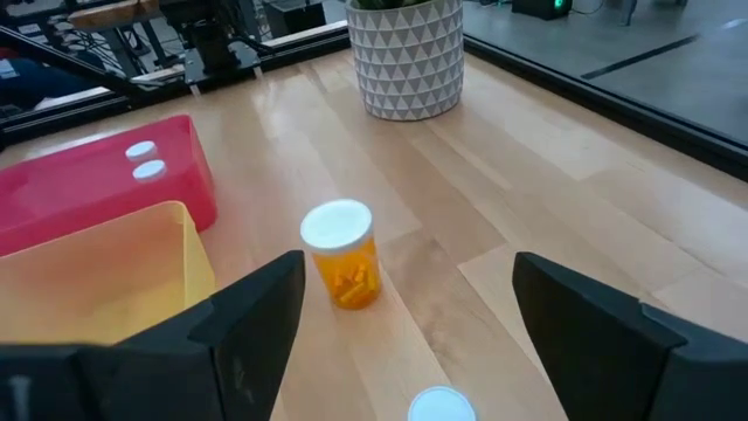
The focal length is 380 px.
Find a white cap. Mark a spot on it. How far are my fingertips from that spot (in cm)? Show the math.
Where the fingertips would meet: pixel (408, 273), depth: about 10.9 cm
White cap: pixel (336, 223), depth: about 23.2 cm
Ahead = object depth - fingertip depth = 23.2 - 10.9 = 12.3 cm
Right of the fingertips: about -3.3 cm
Down from the fingertips: about -0.9 cm
Total distance = sqrt(ahead^2 + right^2 + down^2) = sqrt(12.3^2 + (-3.3)^2 + (-0.9)^2) = 12.8 cm
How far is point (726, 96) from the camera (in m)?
2.141
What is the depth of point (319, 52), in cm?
70.7
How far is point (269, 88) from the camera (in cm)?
61.7
